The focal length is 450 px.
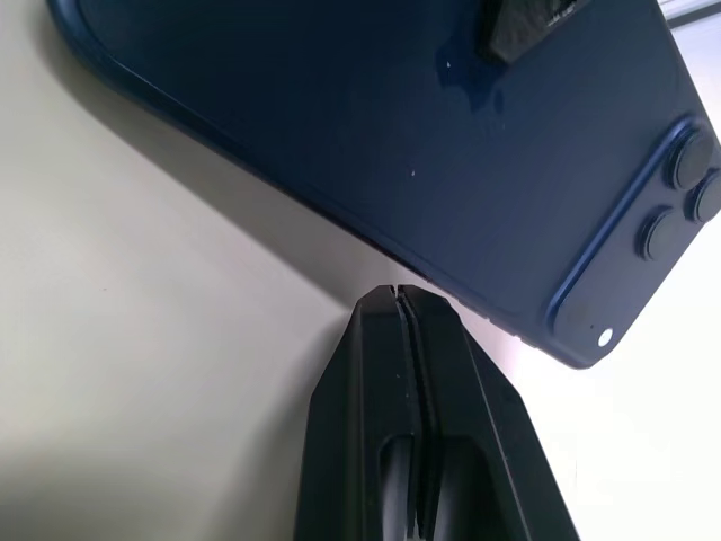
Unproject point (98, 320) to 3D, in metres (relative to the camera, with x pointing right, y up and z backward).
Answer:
(-0.044, -0.009, -0.075)

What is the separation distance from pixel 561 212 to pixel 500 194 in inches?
0.84

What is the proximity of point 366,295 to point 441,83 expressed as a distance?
40mm

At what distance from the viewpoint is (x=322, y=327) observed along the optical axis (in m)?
0.10

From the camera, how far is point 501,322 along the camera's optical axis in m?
0.11

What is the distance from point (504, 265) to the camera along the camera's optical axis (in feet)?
0.33

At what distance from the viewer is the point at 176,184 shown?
0.262ft

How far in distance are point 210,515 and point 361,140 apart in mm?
75

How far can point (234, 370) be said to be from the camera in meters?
0.09

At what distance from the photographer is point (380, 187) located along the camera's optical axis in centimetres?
8.0

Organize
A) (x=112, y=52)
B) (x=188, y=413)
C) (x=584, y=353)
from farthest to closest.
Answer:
(x=584, y=353) → (x=188, y=413) → (x=112, y=52)

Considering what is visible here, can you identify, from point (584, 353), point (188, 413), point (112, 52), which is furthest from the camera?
point (584, 353)

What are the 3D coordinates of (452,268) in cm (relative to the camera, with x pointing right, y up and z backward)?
(2.0, 0.0, -9.2)

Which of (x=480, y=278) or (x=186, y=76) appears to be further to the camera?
(x=480, y=278)

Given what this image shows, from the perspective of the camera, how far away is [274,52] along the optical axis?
0.07 metres

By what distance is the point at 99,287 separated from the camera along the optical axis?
75 mm

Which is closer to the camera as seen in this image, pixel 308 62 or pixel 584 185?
pixel 308 62

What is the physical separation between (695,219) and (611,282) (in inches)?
1.25

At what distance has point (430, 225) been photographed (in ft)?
0.28

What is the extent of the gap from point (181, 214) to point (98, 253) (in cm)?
1.5

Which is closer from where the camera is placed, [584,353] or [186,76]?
[186,76]

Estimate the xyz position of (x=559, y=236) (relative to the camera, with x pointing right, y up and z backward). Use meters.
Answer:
(0.049, 0.008, -0.107)
